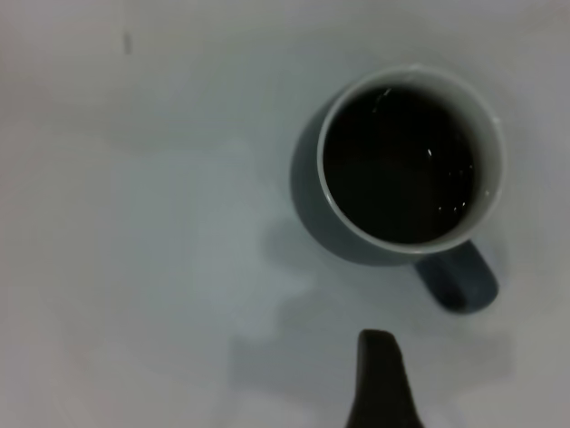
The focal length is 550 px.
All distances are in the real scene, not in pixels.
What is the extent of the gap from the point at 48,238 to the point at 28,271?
0.069 feet

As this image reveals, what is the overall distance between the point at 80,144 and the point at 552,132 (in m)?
0.29

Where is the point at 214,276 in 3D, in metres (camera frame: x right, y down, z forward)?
(-0.041, 0.036, 0.322)

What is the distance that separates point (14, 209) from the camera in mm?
314

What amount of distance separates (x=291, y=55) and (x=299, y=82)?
1.8cm

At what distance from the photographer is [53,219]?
1.035ft

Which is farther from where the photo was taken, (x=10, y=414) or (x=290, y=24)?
(x=290, y=24)

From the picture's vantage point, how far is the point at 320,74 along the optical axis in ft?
1.12

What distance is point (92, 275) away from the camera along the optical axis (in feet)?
1.03

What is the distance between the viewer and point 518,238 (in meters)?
0.34

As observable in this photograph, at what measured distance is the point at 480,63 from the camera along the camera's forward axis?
35.2 cm

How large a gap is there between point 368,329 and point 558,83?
19.8cm

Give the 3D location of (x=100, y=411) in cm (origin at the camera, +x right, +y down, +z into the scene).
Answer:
(-10.3, 11.0, 30.8)

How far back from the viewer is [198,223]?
12.75 inches

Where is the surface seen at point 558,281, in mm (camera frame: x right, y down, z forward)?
(169, 42, 344)

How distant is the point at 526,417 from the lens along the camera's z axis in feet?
1.10

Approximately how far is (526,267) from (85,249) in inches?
10.40

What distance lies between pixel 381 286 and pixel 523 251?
0.300 ft

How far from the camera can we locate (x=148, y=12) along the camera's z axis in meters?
0.34
